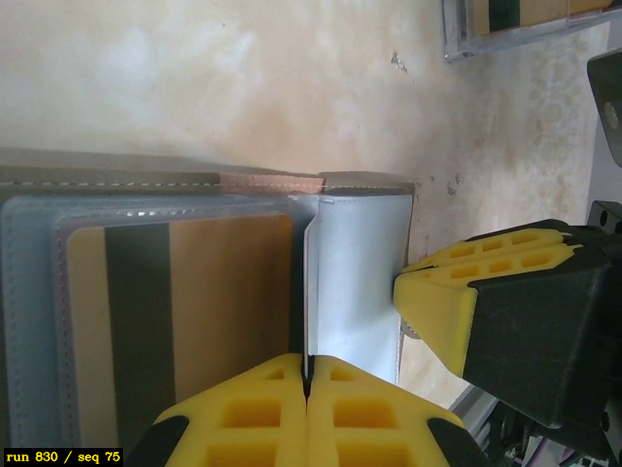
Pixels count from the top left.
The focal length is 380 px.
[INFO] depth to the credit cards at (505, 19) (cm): 17
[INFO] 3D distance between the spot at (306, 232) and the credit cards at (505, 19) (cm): 15
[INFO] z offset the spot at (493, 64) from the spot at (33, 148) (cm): 15
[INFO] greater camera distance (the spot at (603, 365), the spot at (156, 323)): spot at (603, 365)
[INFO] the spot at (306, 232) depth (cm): 12
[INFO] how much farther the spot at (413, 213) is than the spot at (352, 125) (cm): 4
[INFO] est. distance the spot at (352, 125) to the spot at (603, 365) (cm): 11
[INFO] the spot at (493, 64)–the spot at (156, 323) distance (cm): 23
